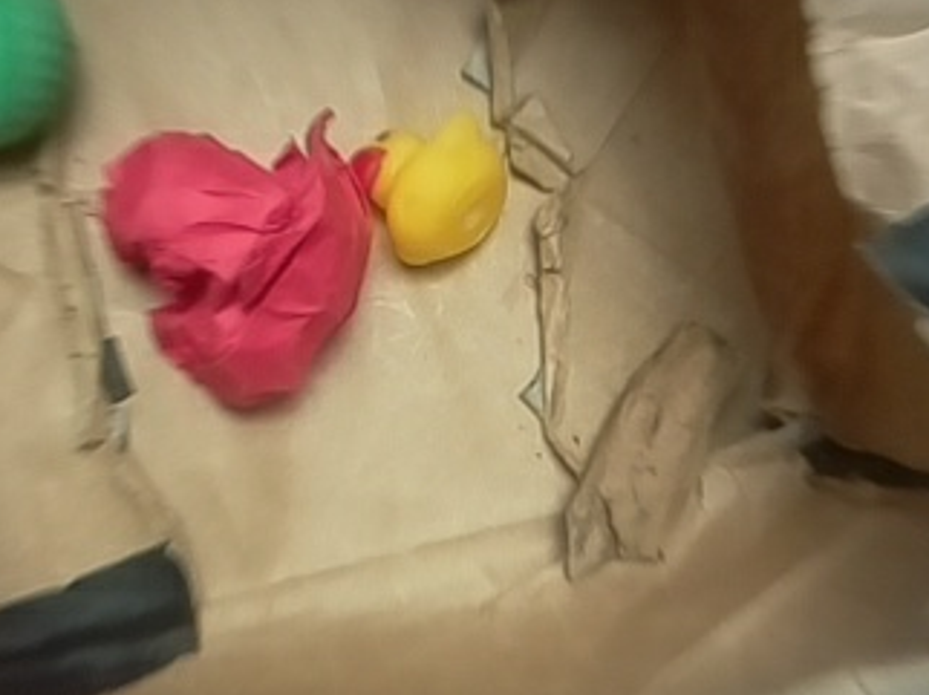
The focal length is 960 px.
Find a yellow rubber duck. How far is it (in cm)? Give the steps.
Pixel: (442, 186)
Edge pixels: (382, 213), (507, 169)
Apparent size = √((507 - 382)² + (213 - 169)²) = 133 px
Physical size ≈ 3.2 cm
Distance = focal length × physical size / apparent size = 960 × 3.2 / 133 = 23.1 cm
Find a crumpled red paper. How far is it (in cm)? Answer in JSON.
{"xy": [235, 260], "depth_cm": 19.2}
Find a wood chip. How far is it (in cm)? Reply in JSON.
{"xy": [653, 451], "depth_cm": 23.3}
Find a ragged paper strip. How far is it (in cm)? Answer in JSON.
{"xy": [538, 186], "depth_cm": 23.3}
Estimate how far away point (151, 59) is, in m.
0.21
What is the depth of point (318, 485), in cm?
22.4
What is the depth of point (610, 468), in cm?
23.3
